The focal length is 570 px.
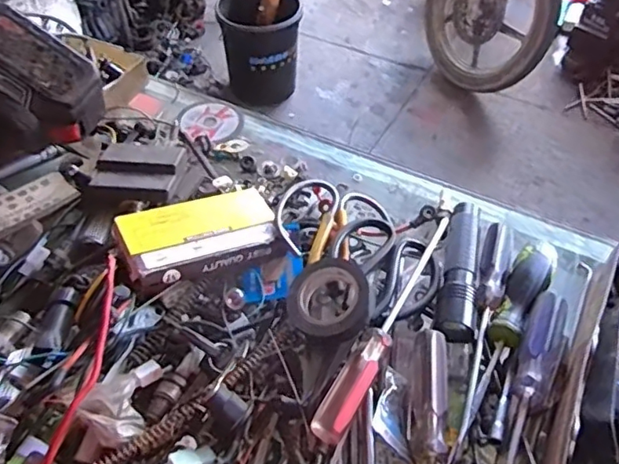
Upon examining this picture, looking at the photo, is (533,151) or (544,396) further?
(533,151)

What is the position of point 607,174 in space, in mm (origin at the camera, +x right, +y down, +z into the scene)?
(1029, -199, 1984)

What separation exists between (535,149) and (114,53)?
1.713 m

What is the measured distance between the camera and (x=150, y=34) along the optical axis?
2250 millimetres

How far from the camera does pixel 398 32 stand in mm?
2428

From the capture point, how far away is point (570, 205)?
190.5 cm

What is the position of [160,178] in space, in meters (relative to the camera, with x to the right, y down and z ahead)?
(-0.139, -0.050, 0.532)

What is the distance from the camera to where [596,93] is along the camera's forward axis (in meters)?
2.179

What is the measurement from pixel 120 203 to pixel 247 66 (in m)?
1.582

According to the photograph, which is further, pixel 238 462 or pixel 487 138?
pixel 487 138

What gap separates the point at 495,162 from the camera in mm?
1984

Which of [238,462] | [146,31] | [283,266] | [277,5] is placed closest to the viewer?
[238,462]

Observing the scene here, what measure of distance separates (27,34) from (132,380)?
29.6 centimetres

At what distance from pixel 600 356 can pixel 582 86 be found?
2.007 m

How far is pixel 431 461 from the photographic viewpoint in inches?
15.77

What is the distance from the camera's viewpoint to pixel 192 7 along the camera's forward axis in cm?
243.5

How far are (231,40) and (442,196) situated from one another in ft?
5.212

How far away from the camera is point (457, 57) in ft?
7.189

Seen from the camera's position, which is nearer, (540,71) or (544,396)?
(544,396)

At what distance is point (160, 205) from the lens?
516 mm

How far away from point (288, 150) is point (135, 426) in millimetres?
337

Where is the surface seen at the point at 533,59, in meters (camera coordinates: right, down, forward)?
(0.754, -0.582, 1.929)

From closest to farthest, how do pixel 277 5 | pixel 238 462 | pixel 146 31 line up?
pixel 238 462 → pixel 277 5 → pixel 146 31
